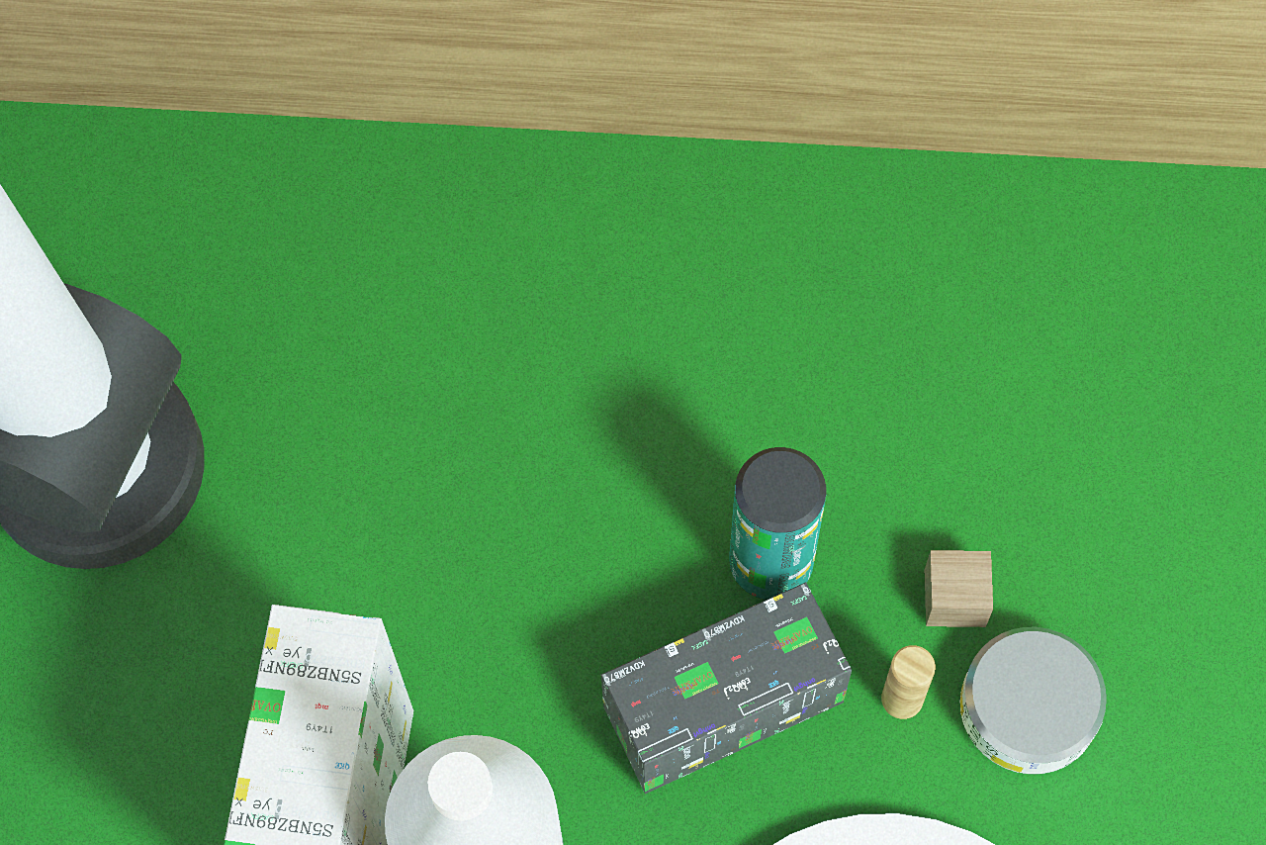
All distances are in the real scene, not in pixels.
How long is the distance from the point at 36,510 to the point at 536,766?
40.7 cm

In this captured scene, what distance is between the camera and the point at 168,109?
1.657m

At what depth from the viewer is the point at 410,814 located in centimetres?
120.5

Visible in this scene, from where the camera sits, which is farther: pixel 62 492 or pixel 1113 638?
pixel 1113 638

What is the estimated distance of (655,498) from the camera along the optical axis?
5.075 ft

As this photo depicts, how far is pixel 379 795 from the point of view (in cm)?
139.3

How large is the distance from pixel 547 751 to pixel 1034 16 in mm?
538

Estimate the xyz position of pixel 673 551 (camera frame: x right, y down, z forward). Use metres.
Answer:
(0.025, 0.082, 1.533)

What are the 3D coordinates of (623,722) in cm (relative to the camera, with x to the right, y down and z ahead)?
(-0.5, 17.6, 142.0)

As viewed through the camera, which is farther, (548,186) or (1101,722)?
(548,186)

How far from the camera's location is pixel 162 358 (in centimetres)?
145.8

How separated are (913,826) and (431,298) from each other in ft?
1.532

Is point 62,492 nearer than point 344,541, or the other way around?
point 62,492

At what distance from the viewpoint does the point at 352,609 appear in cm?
152.1

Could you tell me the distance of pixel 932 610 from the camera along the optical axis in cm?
148.4

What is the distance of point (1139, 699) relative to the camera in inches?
58.82

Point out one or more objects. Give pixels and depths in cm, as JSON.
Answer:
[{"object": "can", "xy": [775, 521], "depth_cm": 139.8}, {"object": "box", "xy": [725, 687], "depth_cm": 142.4}]

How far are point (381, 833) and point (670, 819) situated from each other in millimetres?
177
